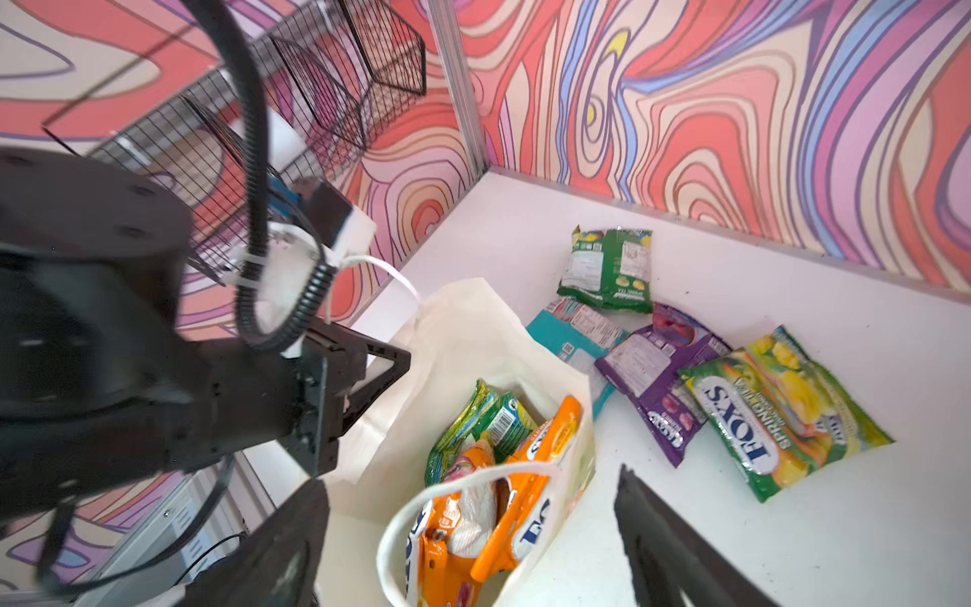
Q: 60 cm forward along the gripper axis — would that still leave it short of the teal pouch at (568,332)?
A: No
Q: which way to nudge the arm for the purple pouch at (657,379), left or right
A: right
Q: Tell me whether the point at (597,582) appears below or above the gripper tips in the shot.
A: The point at (597,582) appears below the gripper tips in the shot.
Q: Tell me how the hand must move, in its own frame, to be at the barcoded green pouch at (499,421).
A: It's 3.0 cm to the right, 17.1 cm down and 20.1 cm forward in the gripper's frame.
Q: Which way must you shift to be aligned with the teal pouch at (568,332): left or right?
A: right
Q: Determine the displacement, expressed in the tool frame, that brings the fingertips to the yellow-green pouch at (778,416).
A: The TCP reaches the yellow-green pouch at (778,416) after a tool-frame translation of 32.8 cm to the right, 17.5 cm down and 21.5 cm forward.
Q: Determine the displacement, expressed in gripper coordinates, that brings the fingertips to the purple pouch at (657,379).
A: Using the gripper's own axes, the move from the fingertips to the purple pouch at (657,379) is 22.5 cm to the right, 17.3 cm down and 26.8 cm forward.
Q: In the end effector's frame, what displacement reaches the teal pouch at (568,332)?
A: Measured from the fingertips in the gripper frame, the teal pouch at (568,332) lies 13.6 cm to the right, 15.9 cm down and 34.8 cm forward.
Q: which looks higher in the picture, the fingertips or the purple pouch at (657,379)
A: In the picture, the purple pouch at (657,379) appears higher than the fingertips.
